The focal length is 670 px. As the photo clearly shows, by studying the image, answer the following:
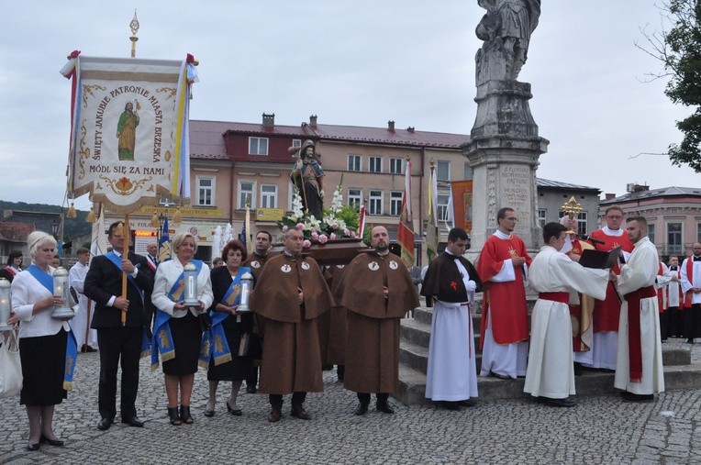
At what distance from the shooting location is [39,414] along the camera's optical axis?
225 inches

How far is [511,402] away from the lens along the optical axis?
745cm

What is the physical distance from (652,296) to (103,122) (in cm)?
614

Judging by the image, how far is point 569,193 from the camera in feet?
143

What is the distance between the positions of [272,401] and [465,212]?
664cm

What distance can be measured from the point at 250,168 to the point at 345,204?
21.1 feet

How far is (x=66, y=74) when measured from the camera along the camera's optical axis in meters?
6.58

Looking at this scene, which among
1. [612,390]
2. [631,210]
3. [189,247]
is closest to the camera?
[189,247]

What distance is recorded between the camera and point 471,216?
39.4ft

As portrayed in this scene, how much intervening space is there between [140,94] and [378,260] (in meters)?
2.96

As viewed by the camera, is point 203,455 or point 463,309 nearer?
point 203,455

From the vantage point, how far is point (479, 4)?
10.8 m

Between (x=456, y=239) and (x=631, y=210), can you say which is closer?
(x=456, y=239)

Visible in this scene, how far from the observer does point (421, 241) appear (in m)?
42.1

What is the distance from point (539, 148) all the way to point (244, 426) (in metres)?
6.21

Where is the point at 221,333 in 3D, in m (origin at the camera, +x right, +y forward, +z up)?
(-1.32, 6.84, -1.03)

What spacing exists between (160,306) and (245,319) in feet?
3.35

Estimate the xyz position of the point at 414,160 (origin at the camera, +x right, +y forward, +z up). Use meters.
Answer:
(4.16, 43.66, 4.73)

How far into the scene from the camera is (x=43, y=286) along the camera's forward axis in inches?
220

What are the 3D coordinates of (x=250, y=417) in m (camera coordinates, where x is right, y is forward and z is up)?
(-1.02, 6.87, -1.90)

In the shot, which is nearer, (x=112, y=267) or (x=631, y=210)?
(x=112, y=267)

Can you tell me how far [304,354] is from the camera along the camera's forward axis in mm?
6730

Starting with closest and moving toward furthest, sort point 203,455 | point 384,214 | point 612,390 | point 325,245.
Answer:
point 203,455 < point 612,390 < point 325,245 < point 384,214
